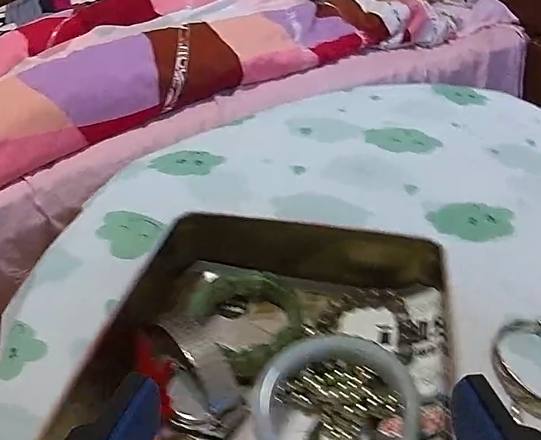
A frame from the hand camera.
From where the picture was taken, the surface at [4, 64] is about 0.851 metres away.
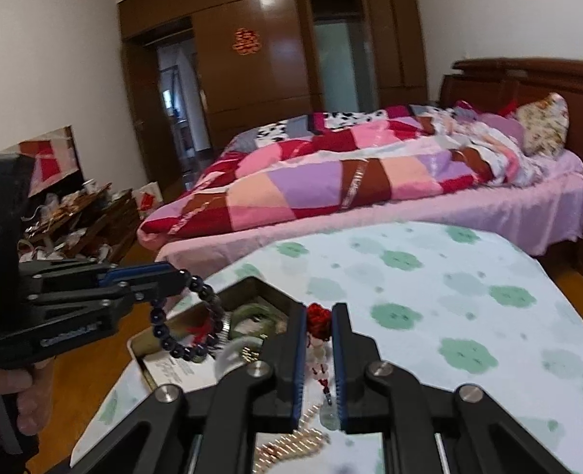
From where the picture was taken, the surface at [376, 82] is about 2.911 metres away.
